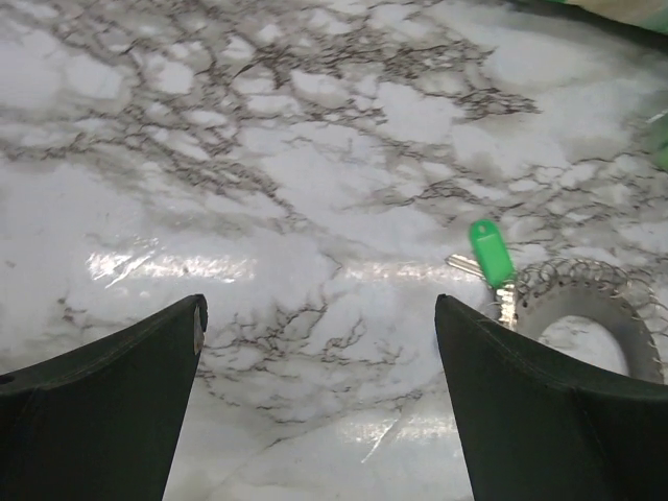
Find the distance between point 587,73 and the camera. About 12.5in
What's the camera's distance to point 170,438? About 4.7in
Need depth of point 144,455 from the camera. About 4.1in
Estimate how far from the lens point 432,391 is. About 10.2in
Is point 420,165 more than 30in from where the picture was taken? Answer yes or no. No
Quick one: depth of point 602,323? About 11.5in
